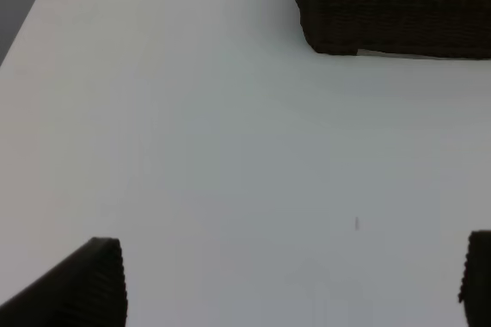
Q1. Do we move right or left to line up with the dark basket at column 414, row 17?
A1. right

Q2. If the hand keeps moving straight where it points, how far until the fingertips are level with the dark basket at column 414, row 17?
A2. 38.2 centimetres

